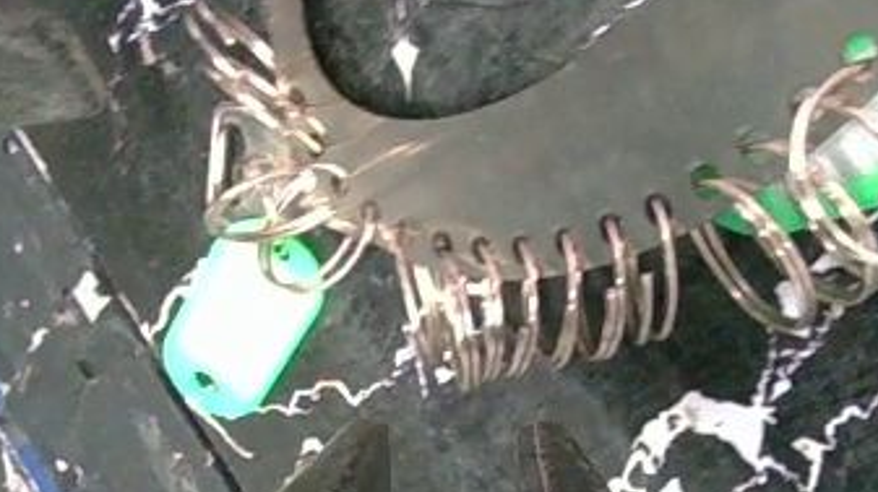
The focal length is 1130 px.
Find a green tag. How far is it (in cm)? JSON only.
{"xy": [246, 318], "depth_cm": 20.8}
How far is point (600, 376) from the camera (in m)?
0.171
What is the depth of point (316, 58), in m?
0.184
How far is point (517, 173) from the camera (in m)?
0.159
